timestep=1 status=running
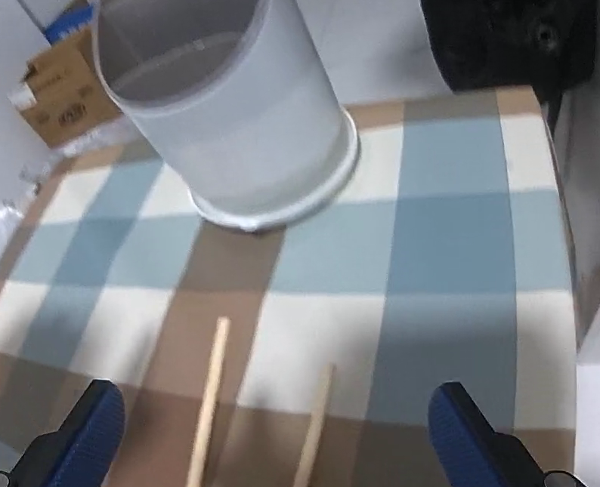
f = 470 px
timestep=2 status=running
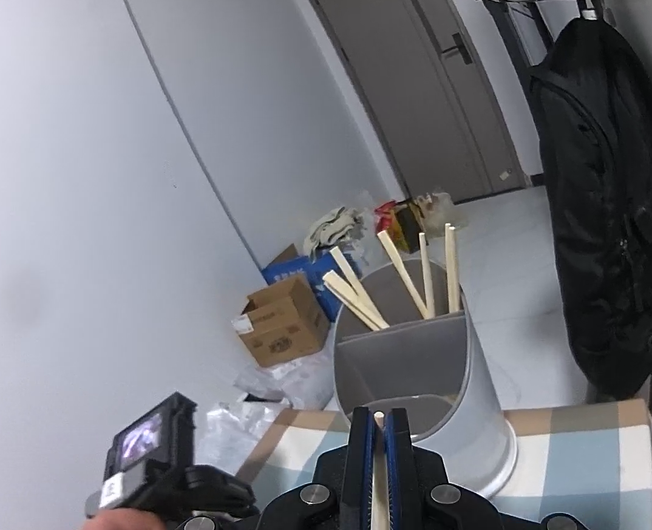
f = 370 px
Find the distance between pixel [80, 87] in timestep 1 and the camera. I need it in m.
1.031 m

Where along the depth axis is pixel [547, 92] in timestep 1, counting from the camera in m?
0.394 m

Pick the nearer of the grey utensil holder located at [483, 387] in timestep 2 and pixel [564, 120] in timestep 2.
the grey utensil holder located at [483, 387] in timestep 2

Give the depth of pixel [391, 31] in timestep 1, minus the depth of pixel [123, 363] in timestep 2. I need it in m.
0.180 m

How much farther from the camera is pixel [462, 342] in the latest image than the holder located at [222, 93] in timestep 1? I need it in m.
0.036 m

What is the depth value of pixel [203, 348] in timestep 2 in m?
1.229 m

